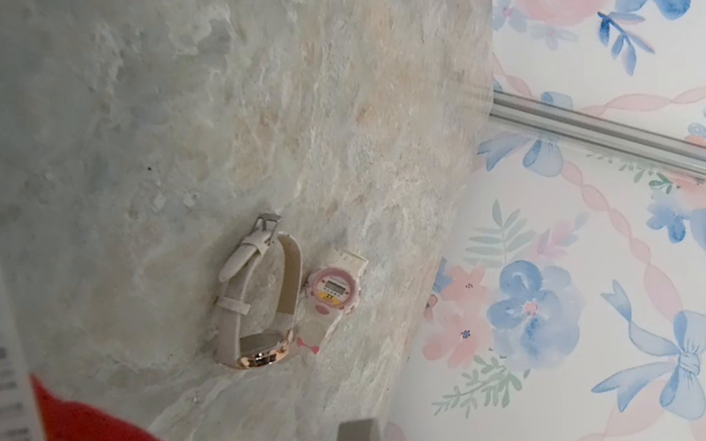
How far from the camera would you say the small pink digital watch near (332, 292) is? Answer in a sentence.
The camera is separated from the small pink digital watch near (332, 292) by 34.7 cm.
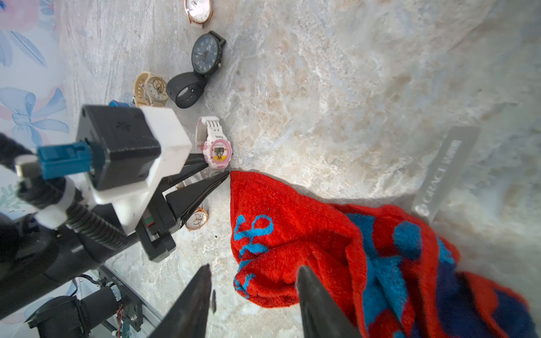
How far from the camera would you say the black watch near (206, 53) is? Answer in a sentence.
The camera is separated from the black watch near (206, 53) by 20.9 cm.
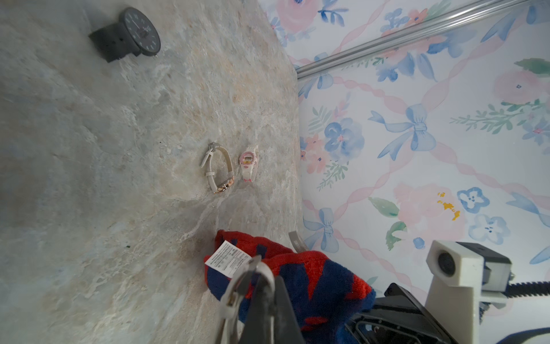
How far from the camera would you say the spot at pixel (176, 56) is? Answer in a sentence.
The camera is separated from the spot at pixel (176, 56) by 25.1 cm.
